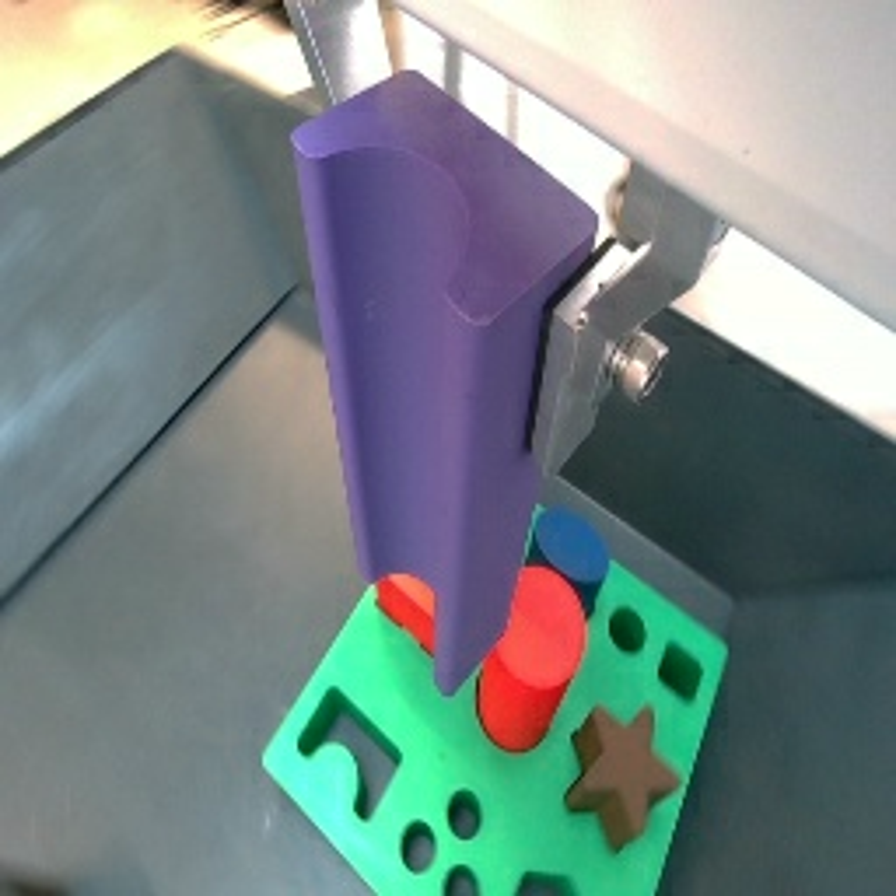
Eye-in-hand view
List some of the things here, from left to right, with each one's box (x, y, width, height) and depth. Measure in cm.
- green shape sorting board: [262, 564, 466, 332], 36.1 cm
- red block: [378, 574, 56, 80], 35.2 cm
- red cylinder: [476, 567, 112, 185], 27.1 cm
- blue cylinder: [528, 508, 81, 108], 36.1 cm
- brown star block: [567, 707, 112, 143], 29.7 cm

